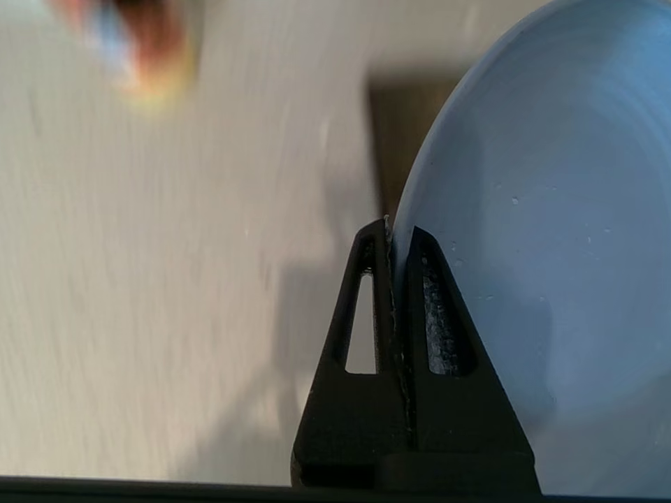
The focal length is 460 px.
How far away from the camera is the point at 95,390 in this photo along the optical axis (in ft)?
0.83

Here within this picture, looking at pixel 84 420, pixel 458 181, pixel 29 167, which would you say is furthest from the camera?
pixel 29 167

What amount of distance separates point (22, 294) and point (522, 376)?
0.29 meters

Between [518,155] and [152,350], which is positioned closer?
[518,155]

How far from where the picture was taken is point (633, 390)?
0.19m

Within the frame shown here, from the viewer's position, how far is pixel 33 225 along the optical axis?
0.31 m

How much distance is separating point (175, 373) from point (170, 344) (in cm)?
1.8

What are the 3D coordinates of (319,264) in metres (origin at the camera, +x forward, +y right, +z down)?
(0.277, -0.009, 0.008)

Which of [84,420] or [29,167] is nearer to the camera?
[84,420]

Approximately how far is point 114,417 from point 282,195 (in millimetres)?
162

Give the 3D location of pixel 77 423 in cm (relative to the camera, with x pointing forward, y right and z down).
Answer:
(24.6, -13.9, 9.3)

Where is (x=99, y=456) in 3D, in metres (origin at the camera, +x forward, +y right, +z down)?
(0.237, -0.123, 0.107)

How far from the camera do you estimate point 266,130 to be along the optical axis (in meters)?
0.33

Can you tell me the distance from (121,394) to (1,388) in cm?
7.3

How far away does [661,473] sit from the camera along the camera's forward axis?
178mm

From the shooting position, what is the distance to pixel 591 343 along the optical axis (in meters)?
0.19

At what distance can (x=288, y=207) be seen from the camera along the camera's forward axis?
0.30 meters

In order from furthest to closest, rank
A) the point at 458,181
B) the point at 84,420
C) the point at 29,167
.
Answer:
1. the point at 29,167
2. the point at 84,420
3. the point at 458,181

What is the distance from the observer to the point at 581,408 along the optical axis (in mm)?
191

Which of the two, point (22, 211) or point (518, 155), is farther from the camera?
point (22, 211)

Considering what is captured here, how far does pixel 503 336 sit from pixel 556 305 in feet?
0.09

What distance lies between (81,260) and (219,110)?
142mm

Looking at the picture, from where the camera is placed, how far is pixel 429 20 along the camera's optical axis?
359mm
